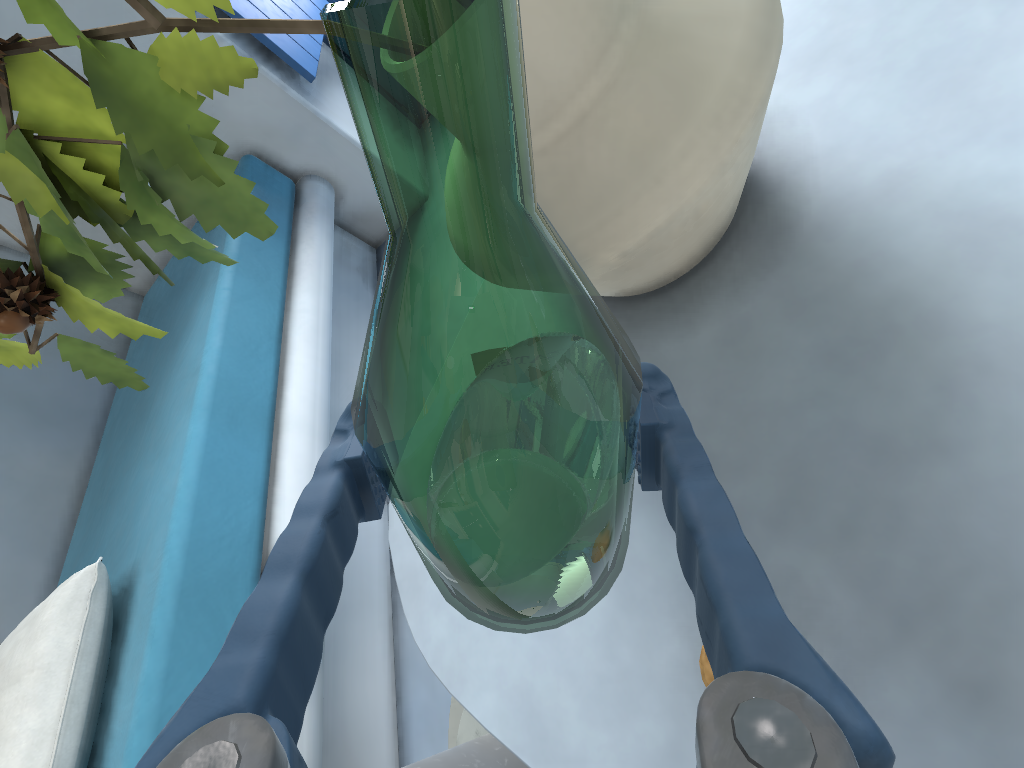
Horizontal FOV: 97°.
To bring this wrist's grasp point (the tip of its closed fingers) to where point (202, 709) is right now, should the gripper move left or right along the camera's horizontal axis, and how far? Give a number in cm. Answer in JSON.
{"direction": "left", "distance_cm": 4.8}

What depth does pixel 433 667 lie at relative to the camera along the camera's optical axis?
38.9 cm

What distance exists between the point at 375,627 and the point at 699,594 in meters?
1.131

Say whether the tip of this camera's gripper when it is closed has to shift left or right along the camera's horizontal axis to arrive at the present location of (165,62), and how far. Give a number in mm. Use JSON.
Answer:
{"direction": "left", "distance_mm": 165}

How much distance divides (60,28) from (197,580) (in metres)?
0.803

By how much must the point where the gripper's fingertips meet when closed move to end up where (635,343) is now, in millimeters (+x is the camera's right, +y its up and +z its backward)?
(100, 46, -183)

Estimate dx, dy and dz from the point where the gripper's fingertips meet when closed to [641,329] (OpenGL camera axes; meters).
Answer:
(0.105, 0.057, -0.183)

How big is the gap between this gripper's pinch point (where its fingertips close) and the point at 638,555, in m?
0.189

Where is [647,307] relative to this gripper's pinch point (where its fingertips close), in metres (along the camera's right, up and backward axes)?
(0.110, 0.075, -0.186)

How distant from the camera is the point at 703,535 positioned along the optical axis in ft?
0.313

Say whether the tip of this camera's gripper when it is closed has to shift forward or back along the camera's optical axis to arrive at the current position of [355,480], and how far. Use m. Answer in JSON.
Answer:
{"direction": "back", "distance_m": 0.033}

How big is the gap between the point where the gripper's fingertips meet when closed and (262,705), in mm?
115

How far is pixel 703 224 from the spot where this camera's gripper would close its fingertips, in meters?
0.185

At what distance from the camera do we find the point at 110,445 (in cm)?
126.8

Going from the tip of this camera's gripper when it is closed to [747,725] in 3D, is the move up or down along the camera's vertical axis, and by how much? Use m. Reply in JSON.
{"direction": "down", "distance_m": 0.031}

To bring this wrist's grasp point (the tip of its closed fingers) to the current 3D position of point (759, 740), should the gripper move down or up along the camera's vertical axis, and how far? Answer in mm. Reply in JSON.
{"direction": "down", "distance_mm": 31}

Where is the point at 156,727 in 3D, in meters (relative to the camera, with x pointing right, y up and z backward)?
(-0.501, -0.484, -0.640)

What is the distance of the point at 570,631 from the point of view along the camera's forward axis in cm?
32.3

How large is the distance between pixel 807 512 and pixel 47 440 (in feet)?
6.052

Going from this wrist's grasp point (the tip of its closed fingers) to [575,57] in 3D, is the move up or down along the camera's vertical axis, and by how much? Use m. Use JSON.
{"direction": "up", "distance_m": 0.172}
